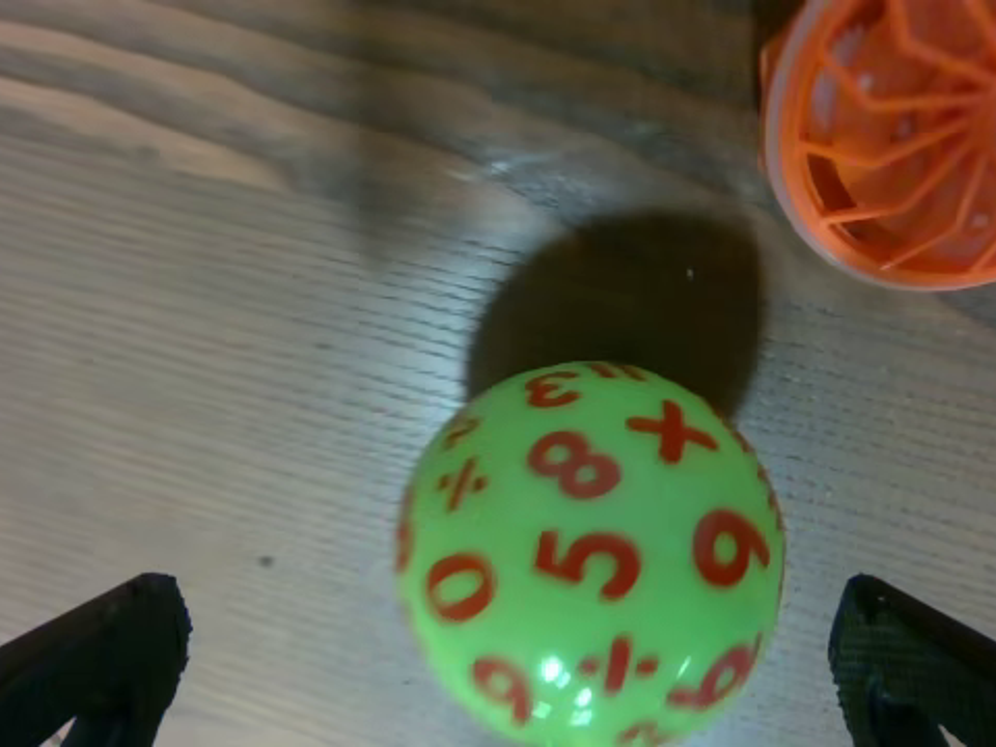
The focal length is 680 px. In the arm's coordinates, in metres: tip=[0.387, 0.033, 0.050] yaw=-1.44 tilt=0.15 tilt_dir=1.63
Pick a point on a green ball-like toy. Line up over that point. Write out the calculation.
Green ball-like toy: pixel (590, 567)
Spot straight below the gripper: (489, 612)
Offset right in the image ≈ 0.013 m
Offset up in the image ≈ 0.010 m
Image right, in the arm's axes = (cos(yaw), sin(yaw)) = (cos(-1.44), sin(-1.44)) = (0.130, -0.991)
Image up, in the arm's axes = (-sin(yaw), cos(yaw)) = (0.991, 0.130)
Move = offset right × image right + offset up × image up = 0.013 × (0.130, -0.991) + 0.010 × (0.991, 0.130) = (0.012, -0.012) m
Target = tip + move = (0.387, 0.033) + (0.012, -0.012) = (0.399, 0.021) m
Distance to move = √(0.012² + (-0.012)²) = 0.017 m
Lined up to begin with (within 0.02 m)? 0.017 < 0.02, so yes
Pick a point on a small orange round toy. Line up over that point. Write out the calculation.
Small orange round toy: pixel (959, 111)
Spot straight below the gripper: (489, 612)
Offset right in the image ≈ 0.056 m
Offset up in the image ≈ 0.065 m
Image right, in the arm's axes = (cos(yaw), sin(yaw)) = (cos(-1.44), sin(-1.44)) = (0.130, -0.991)
Image up, in the arm's axes = (-sin(yaw), cos(yaw)) = (0.991, 0.130)
Move = offset right × image right + offset up × image up = 0.056 × (0.130, -0.991) + 0.065 × (0.991, 0.130) = (0.072, -0.047) m
Target = tip + move = (0.387, 0.033) + (0.072, -0.047) = (0.459, -0.014) m
Distance to move = √(0.072² + (-0.047)²) = 0.086 m
Lined up to begin with (within 0.02 m)? 0.086 ≥ 0.02, so no
